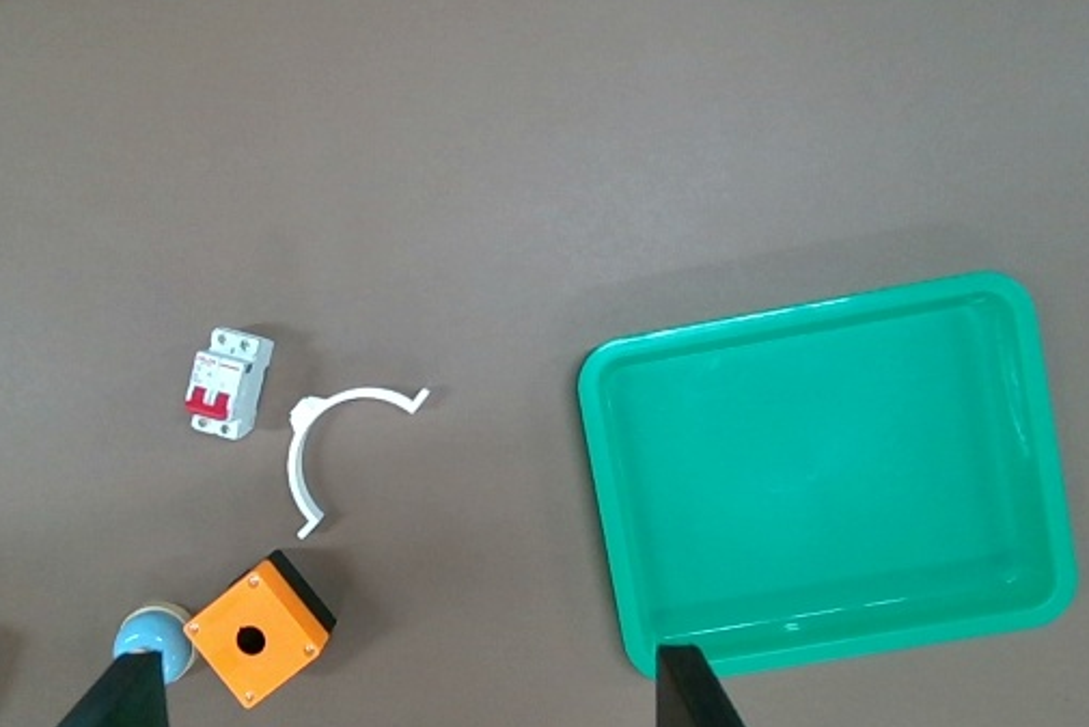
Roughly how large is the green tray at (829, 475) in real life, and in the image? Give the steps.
Actual span ~ 33.1 cm
Opposite edges: (602, 518), (1055, 441)
Span in the image = sqrt((1055 - 602)**2 + (518 - 441)**2) = 459 px
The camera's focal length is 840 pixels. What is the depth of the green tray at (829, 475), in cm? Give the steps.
Distance = focal length * actual span / span in the image = 840 * 33.1 / 459 = 60.6 cm
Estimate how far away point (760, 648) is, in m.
0.625
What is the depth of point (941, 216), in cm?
62.0
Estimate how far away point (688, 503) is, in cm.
64.1
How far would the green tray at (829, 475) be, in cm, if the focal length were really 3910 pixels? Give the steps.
Distance = focal length * actual span / span in the image = 3910 * 33.1 / 459 = 282.0 cm
